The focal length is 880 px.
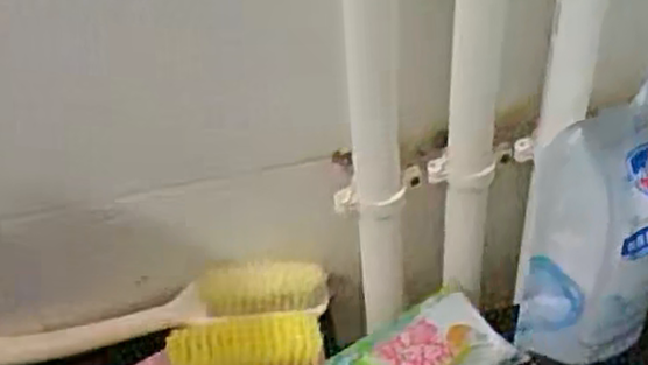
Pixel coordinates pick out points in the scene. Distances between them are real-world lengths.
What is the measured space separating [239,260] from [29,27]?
0.19 metres

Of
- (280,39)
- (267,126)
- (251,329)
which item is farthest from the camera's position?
(251,329)

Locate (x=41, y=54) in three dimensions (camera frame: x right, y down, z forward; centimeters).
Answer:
(-13.1, -6.0, 43.1)

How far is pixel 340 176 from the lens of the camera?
20.30 inches

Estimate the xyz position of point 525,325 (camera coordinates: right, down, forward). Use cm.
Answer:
(12.2, 8.7, 52.3)

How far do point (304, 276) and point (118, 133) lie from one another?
0.477 feet

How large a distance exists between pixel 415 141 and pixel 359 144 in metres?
0.03

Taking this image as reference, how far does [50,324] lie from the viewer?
0.55 meters

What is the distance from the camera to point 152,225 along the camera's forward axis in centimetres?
52.4

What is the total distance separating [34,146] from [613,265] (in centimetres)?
30.9

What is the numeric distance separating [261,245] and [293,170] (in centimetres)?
6.1

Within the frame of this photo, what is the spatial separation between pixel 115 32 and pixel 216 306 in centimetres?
19.7

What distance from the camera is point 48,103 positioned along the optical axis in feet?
1.50

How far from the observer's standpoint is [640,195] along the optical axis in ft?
1.47

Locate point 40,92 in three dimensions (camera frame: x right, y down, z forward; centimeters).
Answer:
(-13.8, -4.4, 45.0)

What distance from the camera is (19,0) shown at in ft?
1.33

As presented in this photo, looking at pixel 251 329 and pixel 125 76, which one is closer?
pixel 125 76

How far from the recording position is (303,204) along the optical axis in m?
0.53

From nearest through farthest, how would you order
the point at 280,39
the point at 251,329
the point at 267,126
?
the point at 280,39 → the point at 267,126 → the point at 251,329

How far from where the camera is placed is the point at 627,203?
0.45m

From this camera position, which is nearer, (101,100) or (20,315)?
(101,100)

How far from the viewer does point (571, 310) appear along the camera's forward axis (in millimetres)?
491

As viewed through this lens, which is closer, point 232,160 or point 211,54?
point 211,54
